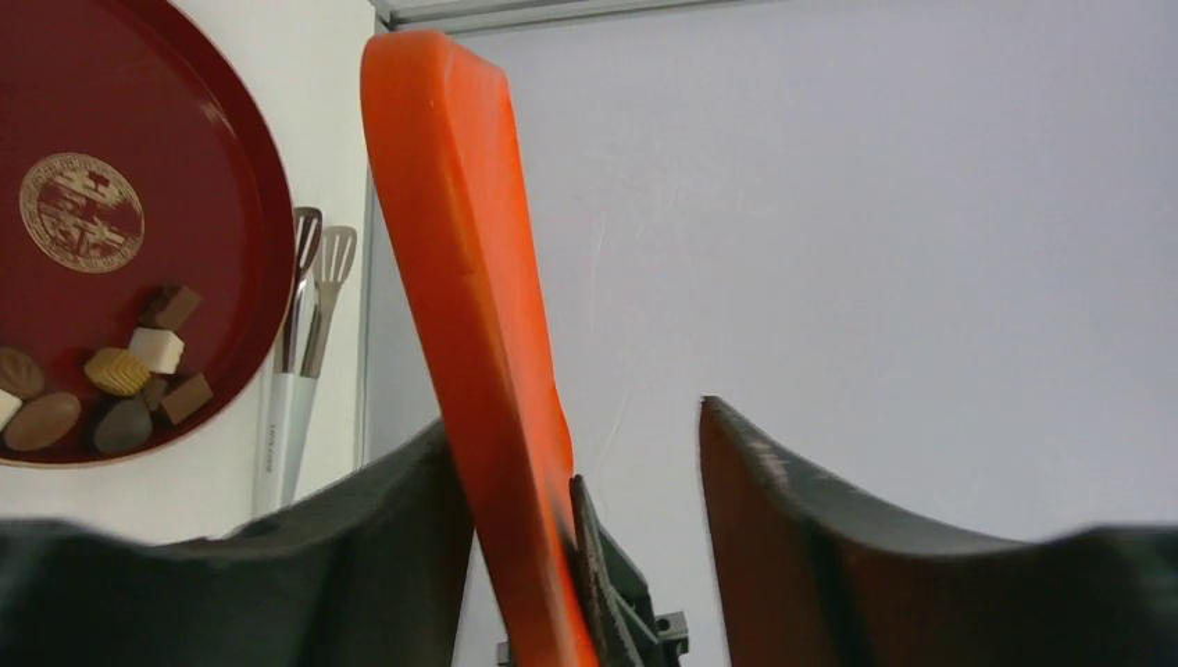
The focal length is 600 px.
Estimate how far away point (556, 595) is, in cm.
10.8
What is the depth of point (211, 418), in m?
0.42
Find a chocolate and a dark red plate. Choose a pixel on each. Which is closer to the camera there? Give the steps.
Chocolate: pixel (42, 423), depth ~ 32.4 cm
Dark red plate: pixel (145, 195), depth ~ 39.7 cm
Compare the depths: 32.4 < 39.7
Closer: chocolate
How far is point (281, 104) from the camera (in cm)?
52.3
